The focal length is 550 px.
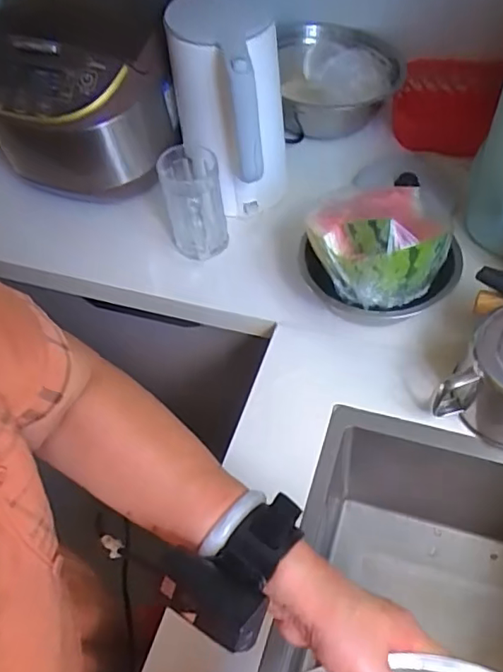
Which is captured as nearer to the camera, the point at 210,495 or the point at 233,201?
the point at 210,495

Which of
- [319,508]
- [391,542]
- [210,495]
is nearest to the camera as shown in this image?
[210,495]

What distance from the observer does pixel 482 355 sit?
1.867ft

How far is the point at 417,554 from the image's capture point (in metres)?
0.71

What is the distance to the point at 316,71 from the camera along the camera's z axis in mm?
938

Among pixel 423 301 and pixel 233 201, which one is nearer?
pixel 423 301

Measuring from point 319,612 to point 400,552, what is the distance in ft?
1.48

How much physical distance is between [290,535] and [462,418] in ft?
1.07

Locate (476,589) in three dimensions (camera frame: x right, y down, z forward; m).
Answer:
(0.290, 0.327, 0.672)

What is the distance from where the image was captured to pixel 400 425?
0.61 metres

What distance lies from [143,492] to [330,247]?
36.7 cm

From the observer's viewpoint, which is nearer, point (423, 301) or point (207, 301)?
point (423, 301)

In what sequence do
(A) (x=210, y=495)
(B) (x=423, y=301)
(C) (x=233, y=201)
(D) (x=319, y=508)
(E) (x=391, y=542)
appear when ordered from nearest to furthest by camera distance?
(A) (x=210, y=495), (D) (x=319, y=508), (B) (x=423, y=301), (E) (x=391, y=542), (C) (x=233, y=201)

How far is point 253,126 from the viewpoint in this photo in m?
0.68

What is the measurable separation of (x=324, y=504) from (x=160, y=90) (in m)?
0.56

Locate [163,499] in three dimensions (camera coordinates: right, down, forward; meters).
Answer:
(-0.056, 0.106, 0.352)

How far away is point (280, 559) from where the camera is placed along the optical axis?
33.0 cm

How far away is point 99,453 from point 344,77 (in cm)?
77.9

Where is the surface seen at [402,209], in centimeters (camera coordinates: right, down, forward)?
(17.6, -14.5, 65.0)

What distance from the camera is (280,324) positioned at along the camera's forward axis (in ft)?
2.34

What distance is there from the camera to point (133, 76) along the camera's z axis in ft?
2.36

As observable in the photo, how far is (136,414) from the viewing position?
37.4 cm

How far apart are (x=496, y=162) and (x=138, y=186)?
18.71 inches
